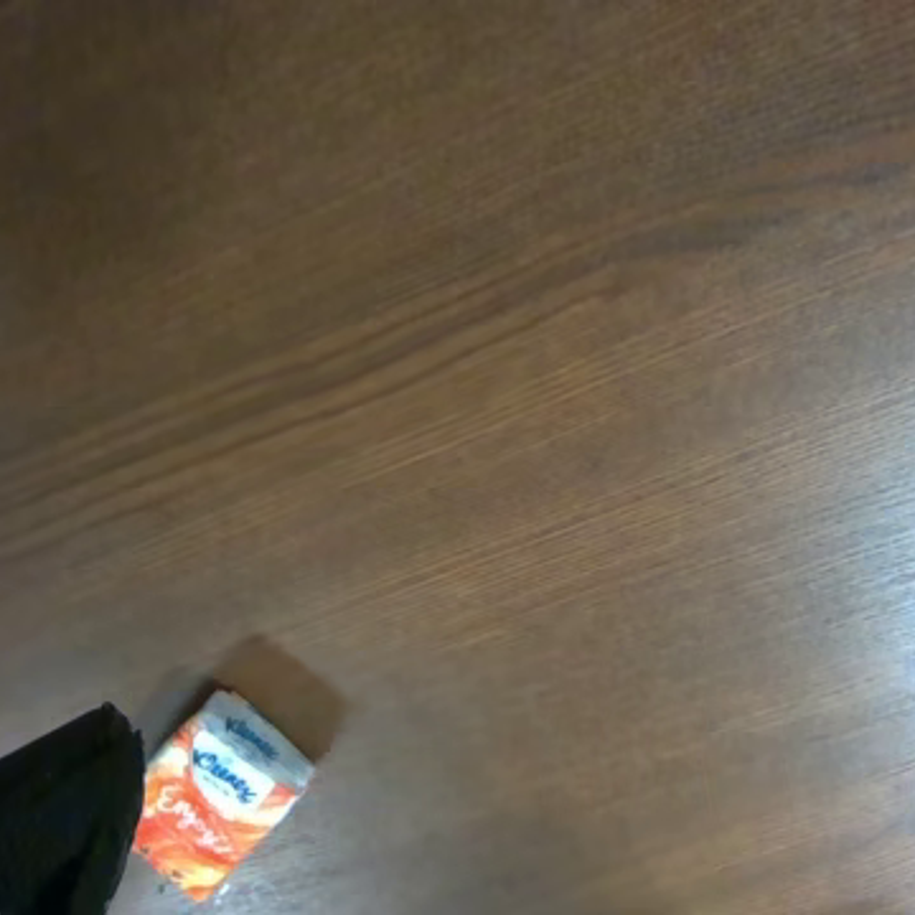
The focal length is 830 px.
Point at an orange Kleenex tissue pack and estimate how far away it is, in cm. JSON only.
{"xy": [224, 776], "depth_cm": 33.4}
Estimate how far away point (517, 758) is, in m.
0.34
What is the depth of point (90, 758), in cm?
8.5
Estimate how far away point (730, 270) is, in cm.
28.5
